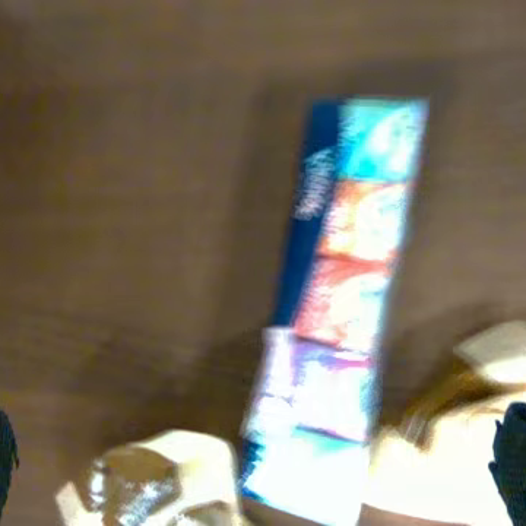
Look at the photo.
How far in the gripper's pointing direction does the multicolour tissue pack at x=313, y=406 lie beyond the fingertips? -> 5.9 inches
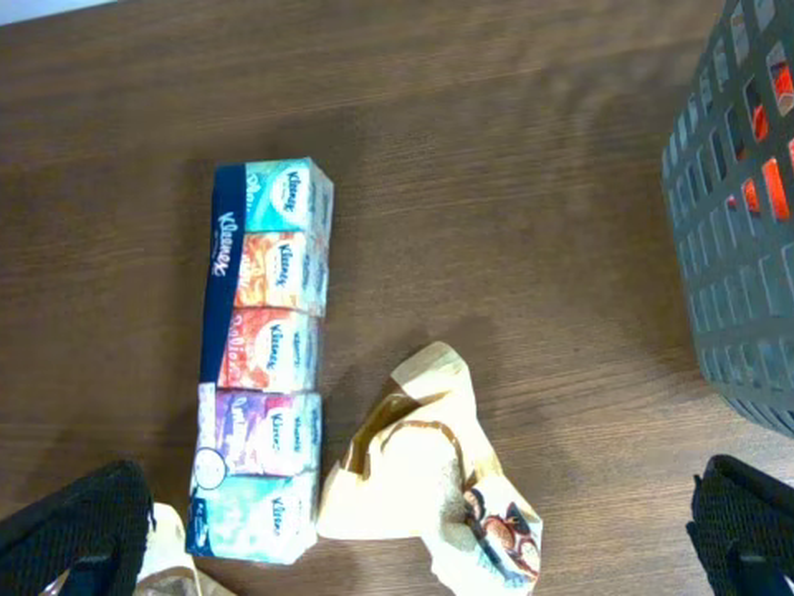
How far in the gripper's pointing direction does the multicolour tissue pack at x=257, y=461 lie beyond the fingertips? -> 7.5 inches
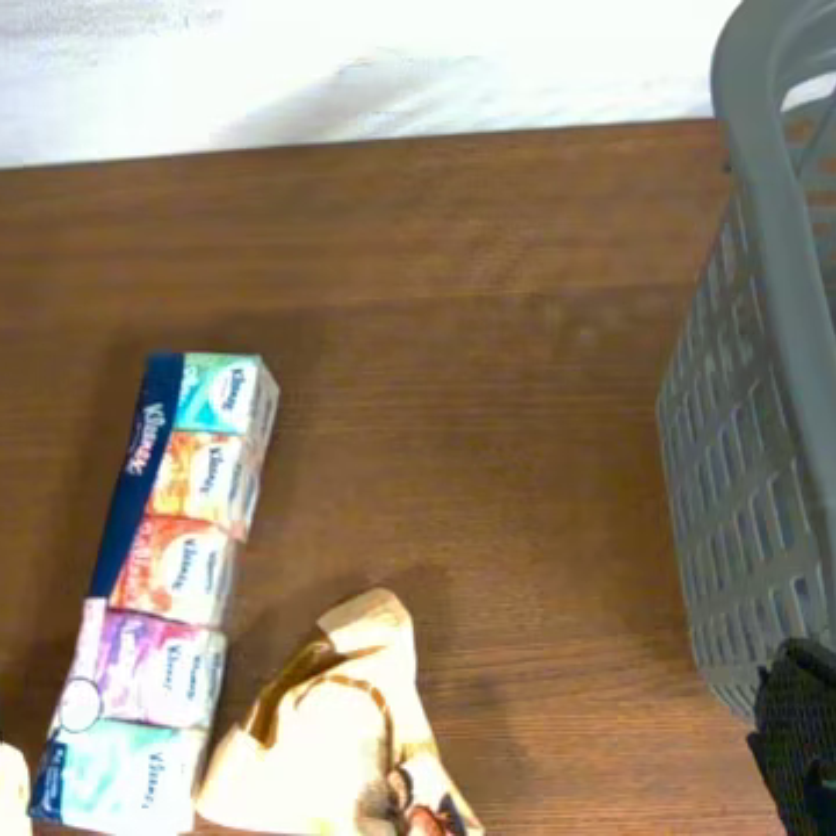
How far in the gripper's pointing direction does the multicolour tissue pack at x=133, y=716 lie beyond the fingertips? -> 8.2 inches
